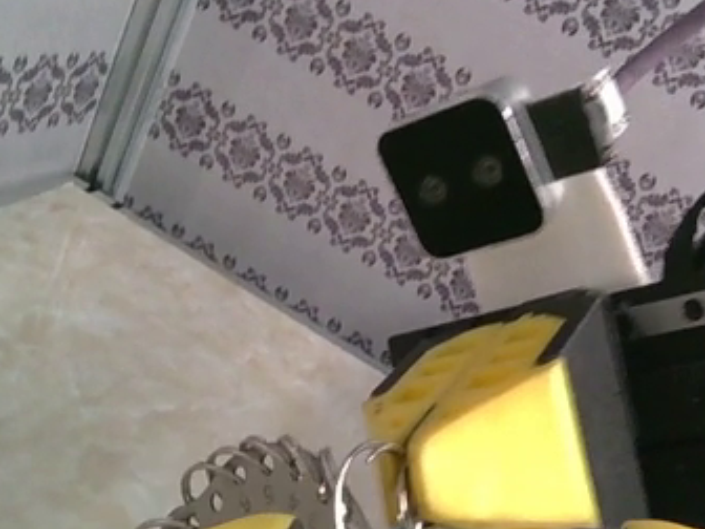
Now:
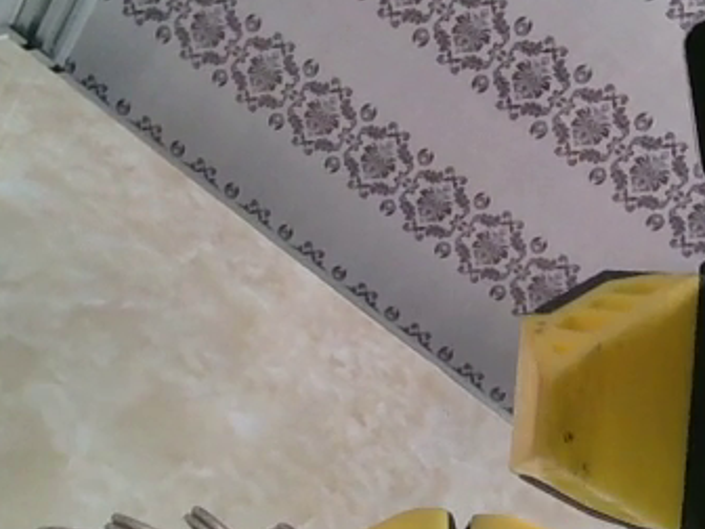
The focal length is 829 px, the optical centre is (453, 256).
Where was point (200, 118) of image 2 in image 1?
[246, 232]
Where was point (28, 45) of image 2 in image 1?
[90, 188]
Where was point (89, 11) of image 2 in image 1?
[140, 151]
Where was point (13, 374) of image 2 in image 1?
[100, 477]
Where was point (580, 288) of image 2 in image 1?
moved
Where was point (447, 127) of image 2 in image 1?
hidden
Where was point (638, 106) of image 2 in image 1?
[640, 167]
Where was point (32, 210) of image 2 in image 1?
[105, 333]
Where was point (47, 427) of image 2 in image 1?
[132, 520]
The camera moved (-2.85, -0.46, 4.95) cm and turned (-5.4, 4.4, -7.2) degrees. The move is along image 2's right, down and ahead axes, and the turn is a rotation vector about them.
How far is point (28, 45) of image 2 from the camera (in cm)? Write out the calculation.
Same point in image 1: (90, 188)
Lens distortion: small
Corrected for the turn = (90, 188) rotated by (5.4, -4.4, 7.2) degrees = (22, 53)
Parallax in y = 53 - 45 = 8 px, too small to triangulate
Depth ≈ 68.4 cm
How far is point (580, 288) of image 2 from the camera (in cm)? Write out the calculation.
Same point in image 1: it moved, so can't triangulate
Depth ≈ 19.2 cm
